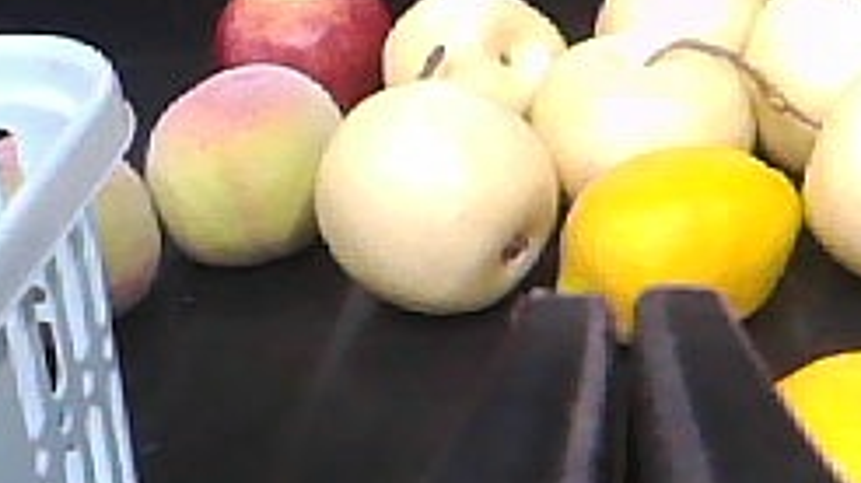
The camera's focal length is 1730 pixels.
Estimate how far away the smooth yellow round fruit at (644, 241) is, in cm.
59.3
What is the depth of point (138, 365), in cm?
62.0
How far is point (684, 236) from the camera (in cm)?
57.0
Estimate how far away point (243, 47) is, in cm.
73.0
